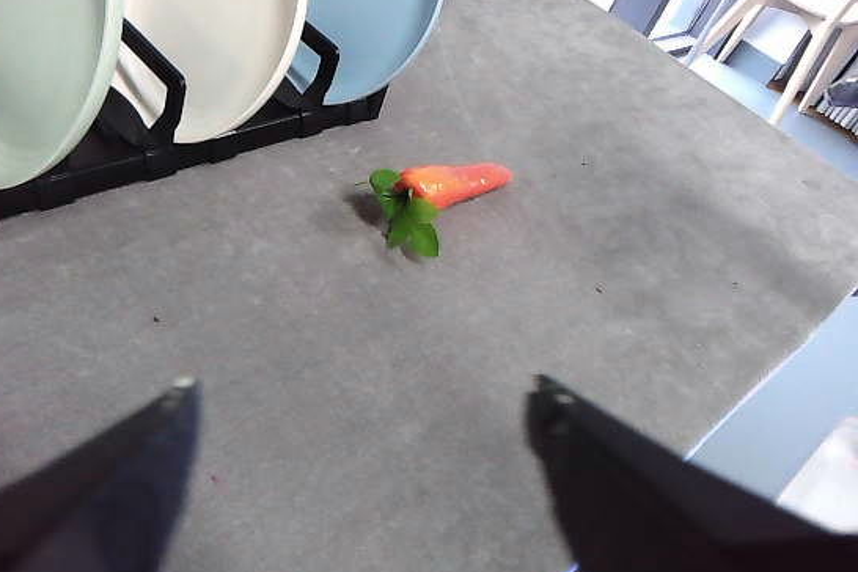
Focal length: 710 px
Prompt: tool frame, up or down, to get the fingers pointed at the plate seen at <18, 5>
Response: Up.

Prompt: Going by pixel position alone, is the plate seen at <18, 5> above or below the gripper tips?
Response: Above.

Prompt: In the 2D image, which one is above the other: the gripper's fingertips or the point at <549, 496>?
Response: The gripper's fingertips.

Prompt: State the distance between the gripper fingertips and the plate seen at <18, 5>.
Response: Approximately 17.5 inches.

